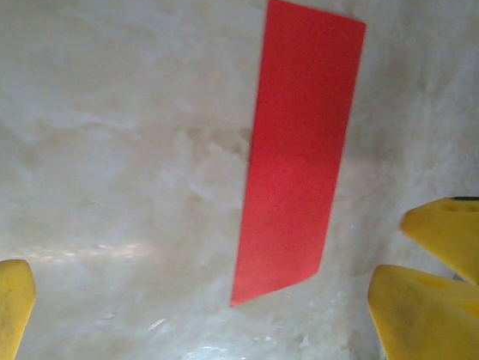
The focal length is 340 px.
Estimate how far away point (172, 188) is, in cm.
17.4
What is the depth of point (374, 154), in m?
0.298
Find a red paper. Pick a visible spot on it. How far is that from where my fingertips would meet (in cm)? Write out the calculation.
Where the fingertips would meet: at (201, 280), depth ≈ 9.4 cm
Red paper: at (312, 46), depth ≈ 21.0 cm
Ahead = object depth - fingertip depth = 21.0 - 9.4 = 11.6 cm
Right of the fingertips ≈ 7.0 cm
Down from the fingertips ≈ -10.3 cm
Total distance = sqrt(ahead^2 + right^2 + down^2) = sqrt(11.6^2 + 7.0^2 + (-10.3)^2) = 17.0 cm
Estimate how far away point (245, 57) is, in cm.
18.1
